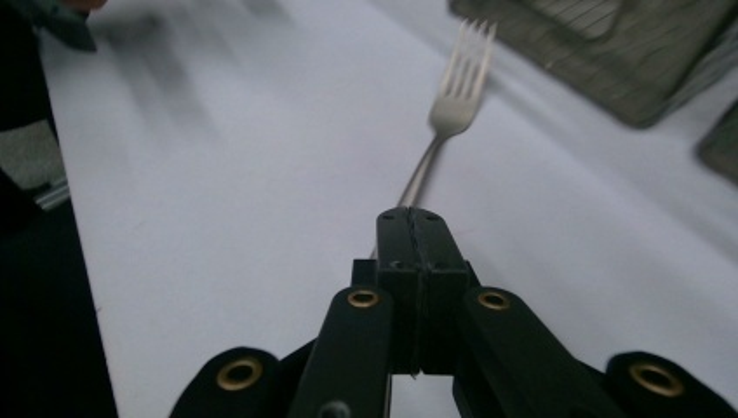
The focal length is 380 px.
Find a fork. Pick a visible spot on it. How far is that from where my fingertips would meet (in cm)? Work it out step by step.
Where the fingertips would meet: at (398, 238), depth ≈ 11.2 cm
Fork: at (456, 101), depth ≈ 20.9 cm
Ahead = object depth - fingertip depth = 20.9 - 11.2 = 9.7 cm
Right of the fingertips ≈ 4.0 cm
Down from the fingertips ≈ -6.8 cm
Total distance = √(ahead² + right² + down²) = √(9.7² + 4.0² + (-6.8)²) = 12.5 cm
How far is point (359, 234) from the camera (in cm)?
17.8
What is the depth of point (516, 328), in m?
0.062
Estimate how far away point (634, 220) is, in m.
0.160
